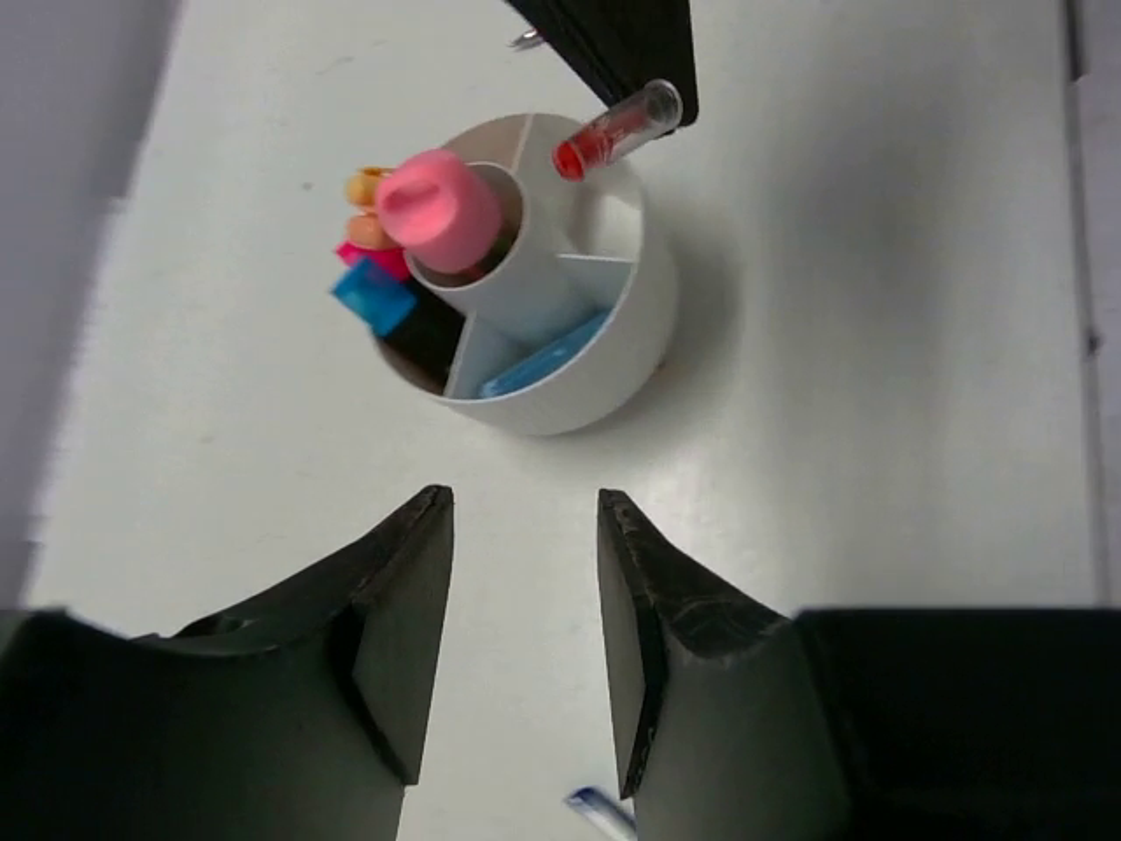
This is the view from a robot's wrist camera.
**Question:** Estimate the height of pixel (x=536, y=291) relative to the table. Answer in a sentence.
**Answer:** Measured up from the table, pixel (x=536, y=291) is at 3.5 inches.

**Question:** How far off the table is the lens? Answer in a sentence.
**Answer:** The camera is 13.7 inches above the table.

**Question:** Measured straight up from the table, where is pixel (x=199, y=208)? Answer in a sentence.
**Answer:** Measured up from the table, pixel (x=199, y=208) is at 0.0 inches.

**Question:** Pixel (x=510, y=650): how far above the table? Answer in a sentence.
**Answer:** Measured up from the table, pixel (x=510, y=650) is at 0.0 inches.

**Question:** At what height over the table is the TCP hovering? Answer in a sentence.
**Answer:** To bring its tips level with the table, the hand must descend 8.5 inches.

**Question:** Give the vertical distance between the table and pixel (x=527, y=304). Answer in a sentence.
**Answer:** Pixel (x=527, y=304) is 3.4 inches above the table.

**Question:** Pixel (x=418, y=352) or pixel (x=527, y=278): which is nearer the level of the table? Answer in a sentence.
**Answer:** Of pixel (x=418, y=352) and pixel (x=527, y=278), pixel (x=418, y=352) is lower.

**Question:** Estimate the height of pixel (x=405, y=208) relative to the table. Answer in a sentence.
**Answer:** Pixel (x=405, y=208) is 6.0 inches above the table.

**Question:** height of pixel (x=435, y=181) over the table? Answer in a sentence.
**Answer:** Measured up from the table, pixel (x=435, y=181) is at 6.2 inches.

